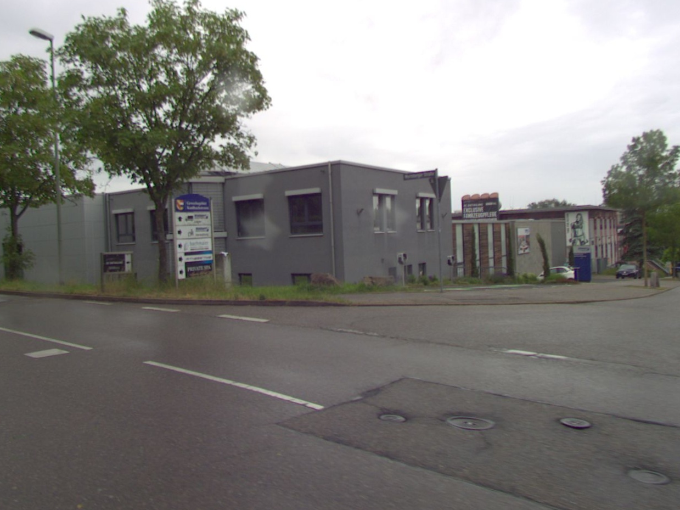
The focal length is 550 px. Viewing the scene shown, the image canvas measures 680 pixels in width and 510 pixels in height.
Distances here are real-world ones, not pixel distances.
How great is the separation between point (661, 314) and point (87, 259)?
30.9 m

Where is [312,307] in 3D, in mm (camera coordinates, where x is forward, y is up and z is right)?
(12911, -1209, -654)

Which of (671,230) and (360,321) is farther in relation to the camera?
(671,230)

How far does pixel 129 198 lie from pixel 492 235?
25985 mm

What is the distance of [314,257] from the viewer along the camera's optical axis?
82.8 ft

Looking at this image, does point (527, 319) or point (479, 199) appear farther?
point (479, 199)

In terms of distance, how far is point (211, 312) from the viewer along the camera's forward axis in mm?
11993

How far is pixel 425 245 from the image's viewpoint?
103 feet

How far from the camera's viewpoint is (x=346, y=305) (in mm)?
13176

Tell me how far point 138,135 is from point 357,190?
506 inches

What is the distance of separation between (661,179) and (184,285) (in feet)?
81.5

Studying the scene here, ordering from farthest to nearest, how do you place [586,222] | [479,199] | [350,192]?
[479,199] → [586,222] → [350,192]

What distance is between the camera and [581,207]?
219 feet

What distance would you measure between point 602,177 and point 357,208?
1406 cm

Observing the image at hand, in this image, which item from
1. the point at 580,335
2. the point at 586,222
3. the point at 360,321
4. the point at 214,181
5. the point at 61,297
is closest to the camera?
the point at 580,335

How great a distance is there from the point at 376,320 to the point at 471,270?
28.3 metres

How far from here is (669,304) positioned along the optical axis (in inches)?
536

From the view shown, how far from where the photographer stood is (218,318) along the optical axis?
11039 millimetres

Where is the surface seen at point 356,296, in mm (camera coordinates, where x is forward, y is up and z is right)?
(15221, -1120, 440)

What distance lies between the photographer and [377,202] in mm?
27445

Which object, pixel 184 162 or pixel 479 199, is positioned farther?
pixel 479 199

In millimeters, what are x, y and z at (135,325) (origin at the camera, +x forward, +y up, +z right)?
(10131, -1295, -3855)

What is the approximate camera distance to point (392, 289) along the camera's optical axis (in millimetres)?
16066
